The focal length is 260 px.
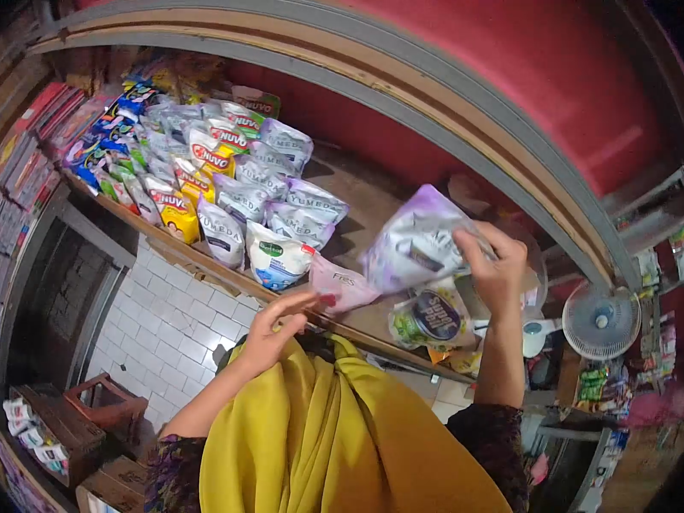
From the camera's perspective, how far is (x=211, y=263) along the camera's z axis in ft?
1.849

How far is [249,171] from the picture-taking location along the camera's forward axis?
0.502 meters

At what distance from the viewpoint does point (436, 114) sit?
0.898ft

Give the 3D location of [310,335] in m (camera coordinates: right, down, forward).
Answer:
(-0.071, 0.182, 0.582)

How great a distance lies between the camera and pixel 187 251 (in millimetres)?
556

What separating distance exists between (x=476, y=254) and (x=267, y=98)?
580mm

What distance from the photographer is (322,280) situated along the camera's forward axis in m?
0.483

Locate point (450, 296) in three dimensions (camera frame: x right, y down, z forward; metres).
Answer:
(0.208, 0.077, 0.470)

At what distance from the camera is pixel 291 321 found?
1.052 feet

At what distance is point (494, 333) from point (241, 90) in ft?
2.327

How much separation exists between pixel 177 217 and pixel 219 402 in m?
0.381

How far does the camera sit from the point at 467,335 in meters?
0.452

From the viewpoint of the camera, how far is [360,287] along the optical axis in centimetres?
47.7

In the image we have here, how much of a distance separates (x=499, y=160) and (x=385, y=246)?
0.201 meters

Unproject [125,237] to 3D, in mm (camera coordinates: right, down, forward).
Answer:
(-1240, -112, 1125)

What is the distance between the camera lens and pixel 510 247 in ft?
0.770

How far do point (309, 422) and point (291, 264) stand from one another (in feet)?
1.037
